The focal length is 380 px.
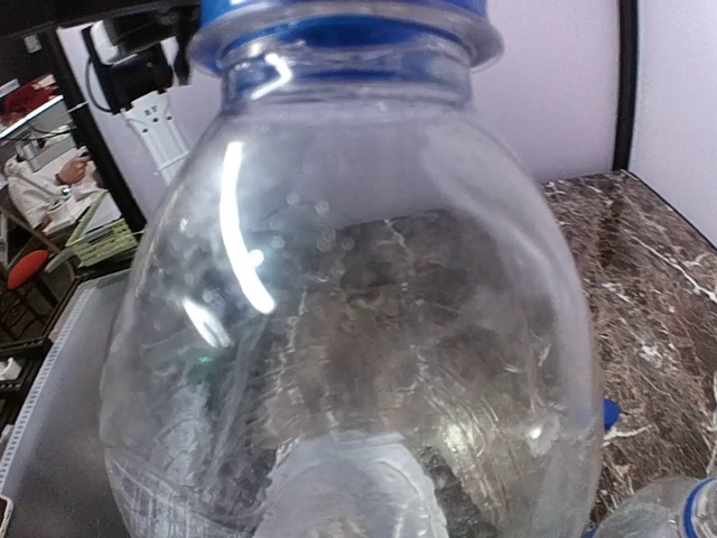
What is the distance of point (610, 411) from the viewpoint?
307 millimetres

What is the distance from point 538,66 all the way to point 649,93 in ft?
0.776

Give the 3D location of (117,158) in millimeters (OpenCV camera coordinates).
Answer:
(-436, -210, 616)

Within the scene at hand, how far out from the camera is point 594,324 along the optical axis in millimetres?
397

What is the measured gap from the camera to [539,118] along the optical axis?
60.7 cm

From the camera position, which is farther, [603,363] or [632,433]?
[603,363]

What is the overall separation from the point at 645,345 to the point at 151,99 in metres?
0.662

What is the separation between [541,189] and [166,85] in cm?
63.1

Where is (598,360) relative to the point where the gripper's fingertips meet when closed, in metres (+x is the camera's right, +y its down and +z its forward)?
(0.281, 0.049, 0.267)

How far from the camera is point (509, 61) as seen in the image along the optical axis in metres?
0.546

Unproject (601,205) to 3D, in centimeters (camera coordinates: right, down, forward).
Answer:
(43.7, -11.1, 56.0)

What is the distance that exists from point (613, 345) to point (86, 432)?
0.705m

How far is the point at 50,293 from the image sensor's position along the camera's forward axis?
197.6 cm

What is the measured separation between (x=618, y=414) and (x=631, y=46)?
64.3 cm

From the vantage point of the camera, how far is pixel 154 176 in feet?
2.139

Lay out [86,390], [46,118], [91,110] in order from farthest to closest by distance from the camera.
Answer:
1. [46,118]
2. [91,110]
3. [86,390]

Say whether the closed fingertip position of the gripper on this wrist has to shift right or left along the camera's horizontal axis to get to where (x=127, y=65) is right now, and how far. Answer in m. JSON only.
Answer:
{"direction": "left", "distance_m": 0.273}

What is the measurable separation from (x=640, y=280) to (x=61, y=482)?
84.6 cm

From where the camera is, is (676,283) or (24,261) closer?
(676,283)

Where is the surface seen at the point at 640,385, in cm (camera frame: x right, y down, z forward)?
(31.6, 12.4, 32.0)

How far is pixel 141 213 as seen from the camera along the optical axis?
69.2 centimetres

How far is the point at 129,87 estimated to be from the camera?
0.381 metres

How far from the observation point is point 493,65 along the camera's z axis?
0.551 metres

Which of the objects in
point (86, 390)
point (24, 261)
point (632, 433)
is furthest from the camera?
point (24, 261)

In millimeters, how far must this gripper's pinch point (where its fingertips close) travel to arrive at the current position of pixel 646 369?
414

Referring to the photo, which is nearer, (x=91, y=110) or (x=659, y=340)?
(x=659, y=340)

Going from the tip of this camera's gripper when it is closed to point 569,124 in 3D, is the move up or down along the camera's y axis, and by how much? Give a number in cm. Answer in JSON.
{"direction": "up", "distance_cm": 32.8}
